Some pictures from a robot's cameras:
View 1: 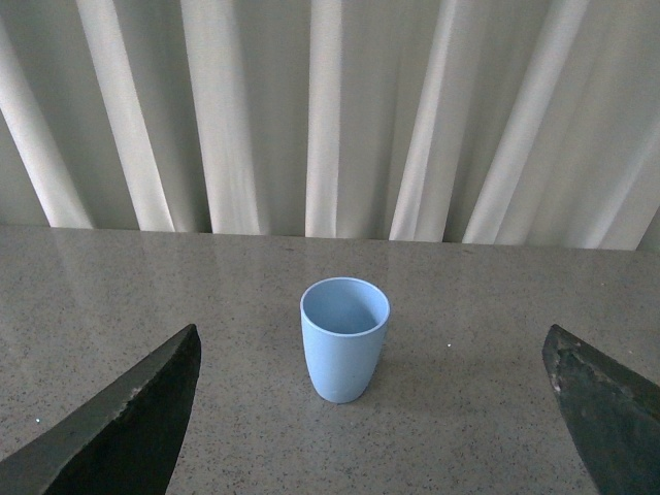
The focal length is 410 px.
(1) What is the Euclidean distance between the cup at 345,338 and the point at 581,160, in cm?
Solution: 49.8
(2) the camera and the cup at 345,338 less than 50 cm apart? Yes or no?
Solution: Yes.
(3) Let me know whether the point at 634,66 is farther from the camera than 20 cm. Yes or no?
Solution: Yes.
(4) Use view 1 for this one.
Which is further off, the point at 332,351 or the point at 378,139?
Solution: point at 378,139
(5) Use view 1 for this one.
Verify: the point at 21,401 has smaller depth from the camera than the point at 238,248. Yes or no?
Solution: Yes.
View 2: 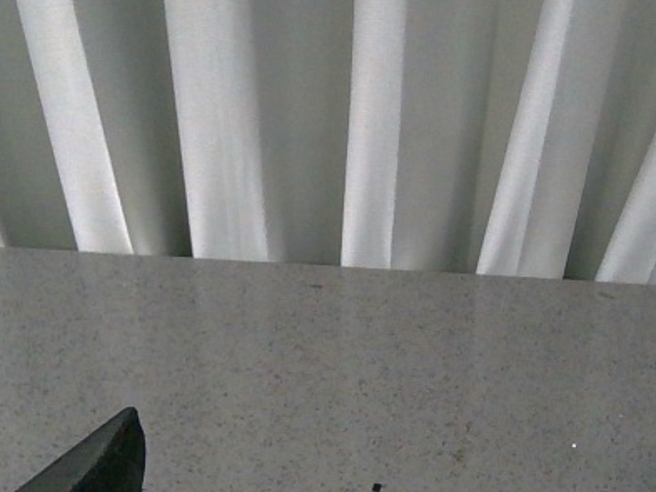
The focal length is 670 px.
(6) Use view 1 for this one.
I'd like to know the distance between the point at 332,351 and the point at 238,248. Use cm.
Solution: 34.4
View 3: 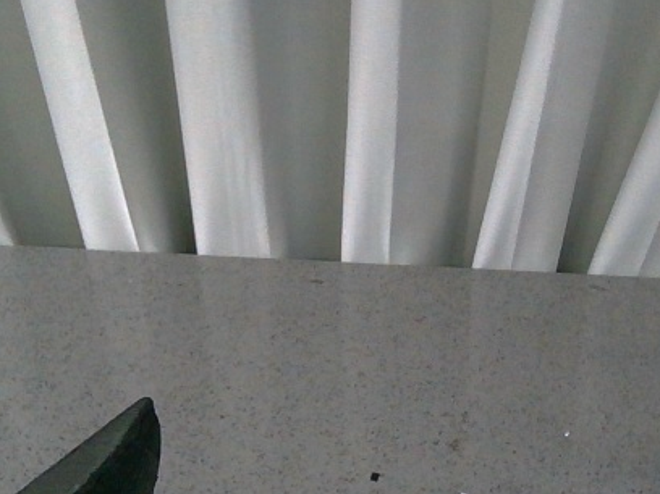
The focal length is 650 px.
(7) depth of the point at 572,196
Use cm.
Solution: 61.6
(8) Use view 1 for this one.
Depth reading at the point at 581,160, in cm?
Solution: 60.5
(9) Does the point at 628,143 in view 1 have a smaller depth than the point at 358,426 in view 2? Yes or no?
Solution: No.
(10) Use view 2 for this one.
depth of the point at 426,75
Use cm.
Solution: 57.7
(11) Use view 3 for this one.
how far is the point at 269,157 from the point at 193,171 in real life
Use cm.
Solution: 7.9
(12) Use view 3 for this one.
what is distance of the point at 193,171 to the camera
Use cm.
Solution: 64.8
